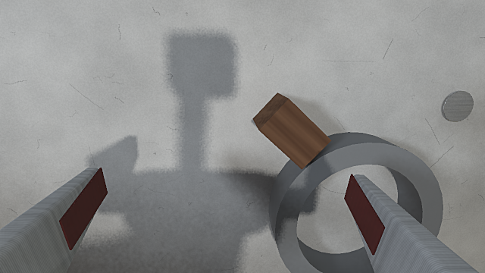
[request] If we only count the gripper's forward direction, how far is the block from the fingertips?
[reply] about 1.4 inches
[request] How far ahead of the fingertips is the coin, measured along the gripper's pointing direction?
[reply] about 2.8 inches
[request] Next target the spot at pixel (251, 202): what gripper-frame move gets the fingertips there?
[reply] right 0.5 inches / down 2.2 inches / forward 2.0 inches
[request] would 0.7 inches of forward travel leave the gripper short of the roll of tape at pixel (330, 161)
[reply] yep
